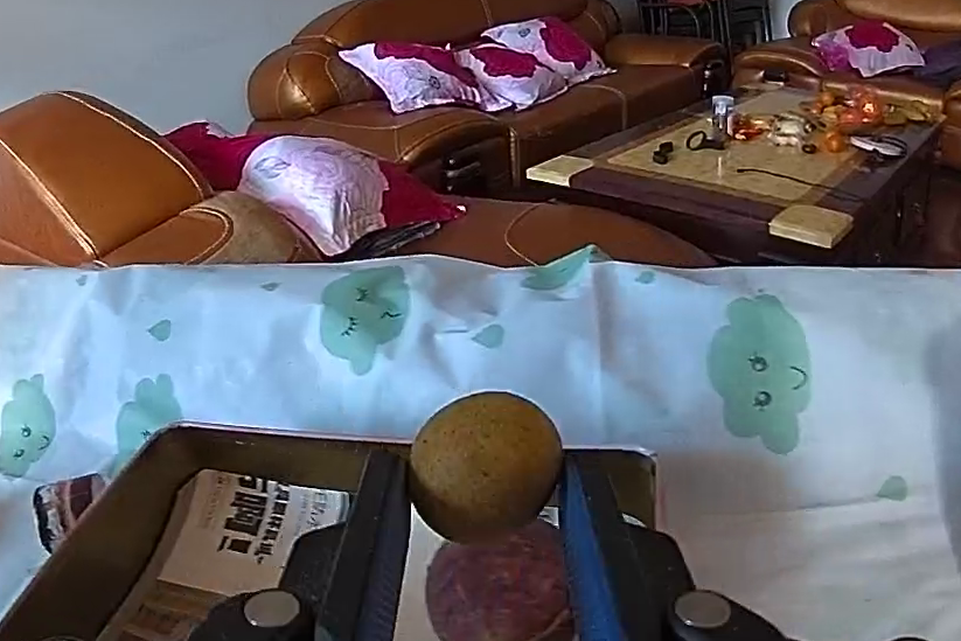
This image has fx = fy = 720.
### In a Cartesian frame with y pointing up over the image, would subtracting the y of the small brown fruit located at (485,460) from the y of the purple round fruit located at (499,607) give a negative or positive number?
Negative

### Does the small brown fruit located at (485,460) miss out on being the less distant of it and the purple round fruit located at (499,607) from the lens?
No

